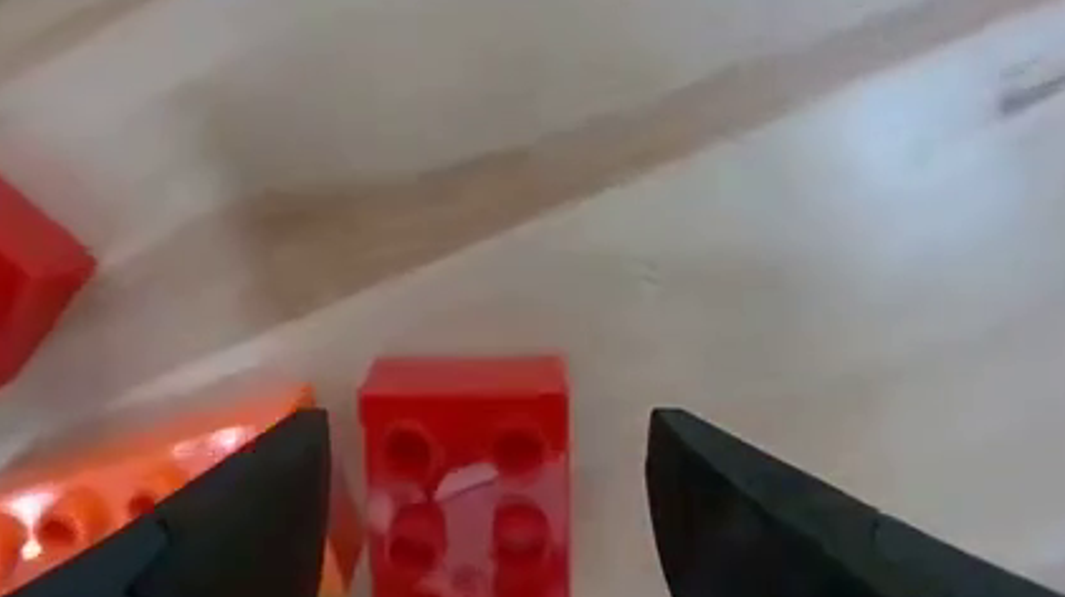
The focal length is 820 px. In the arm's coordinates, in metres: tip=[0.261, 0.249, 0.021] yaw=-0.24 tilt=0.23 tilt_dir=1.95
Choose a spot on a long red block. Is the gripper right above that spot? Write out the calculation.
Long red block: at (466, 542)
Spot straight below the gripper: (499, 444)
Offset right in the picture ≈ -0.005 m
Offset up in the picture ≈ -0.015 m
Picture right, in the arm's axes = (cos(yaw), sin(yaw)) = (cos(-0.24), sin(-0.24)) = (0.971, -0.238)
Picture up, in the arm's axes = (-sin(yaw), cos(yaw)) = (0.238, 0.971)
Move = offset right × picture right + offset up × picture up = -0.005 × (0.971, -0.238) + (-0.015) × (0.238, 0.971) = (-0.008, -0.013) m
Goal = tip + move = (0.261, 0.249) + (-0.008, -0.013) = (0.253, 0.236) m
Distance to move = √((-0.008)² + (-0.013)²) = 0.015 m
Lined up (within 0.02 m)? 0.015 < 0.02, so yes
